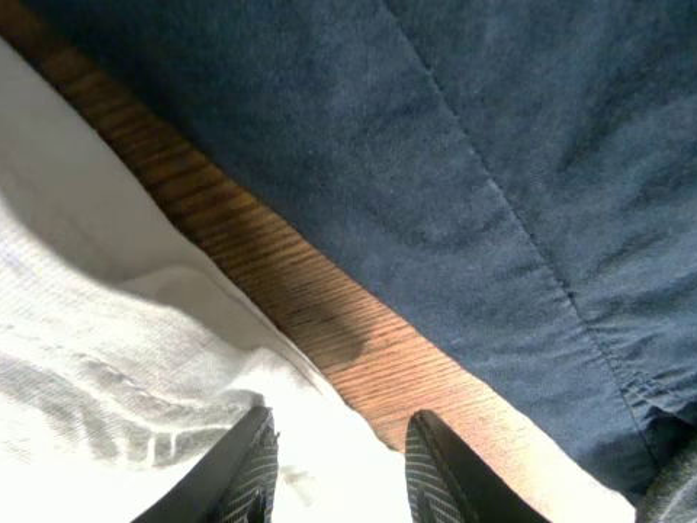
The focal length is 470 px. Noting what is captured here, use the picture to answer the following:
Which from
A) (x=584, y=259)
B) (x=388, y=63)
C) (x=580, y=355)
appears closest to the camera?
(x=388, y=63)

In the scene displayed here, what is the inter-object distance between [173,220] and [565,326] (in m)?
0.073

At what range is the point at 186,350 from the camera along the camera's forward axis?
3.26 inches

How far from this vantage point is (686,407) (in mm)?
116

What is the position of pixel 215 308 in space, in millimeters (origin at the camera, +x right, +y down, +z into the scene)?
(-23, 8, 81)

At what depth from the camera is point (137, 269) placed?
73 mm

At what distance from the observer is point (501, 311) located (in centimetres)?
8.6

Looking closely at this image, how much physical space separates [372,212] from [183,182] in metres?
0.028

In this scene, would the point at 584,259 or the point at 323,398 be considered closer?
the point at 584,259

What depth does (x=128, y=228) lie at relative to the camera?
0.069m

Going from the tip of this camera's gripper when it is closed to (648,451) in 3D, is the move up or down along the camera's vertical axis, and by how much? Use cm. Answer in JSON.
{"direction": "down", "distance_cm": 1.9}

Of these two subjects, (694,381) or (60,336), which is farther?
(694,381)

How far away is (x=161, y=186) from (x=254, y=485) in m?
0.051

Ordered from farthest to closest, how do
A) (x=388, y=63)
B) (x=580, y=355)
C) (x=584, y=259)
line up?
(x=580, y=355)
(x=584, y=259)
(x=388, y=63)

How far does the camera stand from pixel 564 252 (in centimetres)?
7.5

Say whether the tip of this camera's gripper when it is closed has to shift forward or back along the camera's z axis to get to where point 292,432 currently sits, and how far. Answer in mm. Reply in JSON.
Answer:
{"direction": "forward", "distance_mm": 19}

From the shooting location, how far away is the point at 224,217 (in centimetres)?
7.4

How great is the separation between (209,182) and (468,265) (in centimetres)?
4.3

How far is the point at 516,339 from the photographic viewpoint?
0.094m

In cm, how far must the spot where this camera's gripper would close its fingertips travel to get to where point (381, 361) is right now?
1.9

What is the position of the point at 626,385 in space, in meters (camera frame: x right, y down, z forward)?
(0.064, 0.029, 0.110)

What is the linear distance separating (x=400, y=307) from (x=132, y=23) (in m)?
0.059

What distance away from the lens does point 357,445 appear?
0.416 ft

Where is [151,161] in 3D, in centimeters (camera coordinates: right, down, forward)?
(-2.8, -1.4, 6.6)

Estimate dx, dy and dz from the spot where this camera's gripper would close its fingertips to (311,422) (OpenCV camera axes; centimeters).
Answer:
(-0.7, 0.4, 1.8)

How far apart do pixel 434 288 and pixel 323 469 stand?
78mm

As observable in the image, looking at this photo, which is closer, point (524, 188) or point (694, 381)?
point (524, 188)
